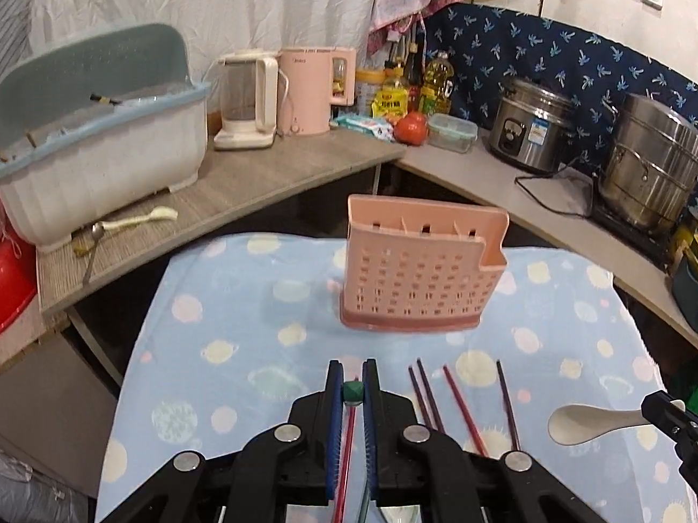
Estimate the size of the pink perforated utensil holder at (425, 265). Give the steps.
Actual span ≈ 16.1 cm
Edges: (419, 332), (430, 201)
Span in pixels = √((430 − 419)² + (332 − 201)²) = 131 px
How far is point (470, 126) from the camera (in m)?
0.894
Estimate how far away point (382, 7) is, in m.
0.855
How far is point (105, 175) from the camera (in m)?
0.378
